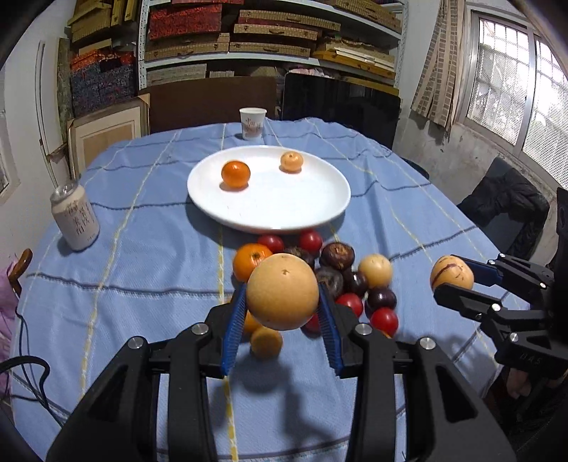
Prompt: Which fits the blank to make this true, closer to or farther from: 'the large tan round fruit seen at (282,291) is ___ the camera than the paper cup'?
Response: closer to

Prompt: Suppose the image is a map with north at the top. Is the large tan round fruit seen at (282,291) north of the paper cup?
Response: no

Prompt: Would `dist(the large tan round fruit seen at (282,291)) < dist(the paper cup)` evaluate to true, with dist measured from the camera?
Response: yes

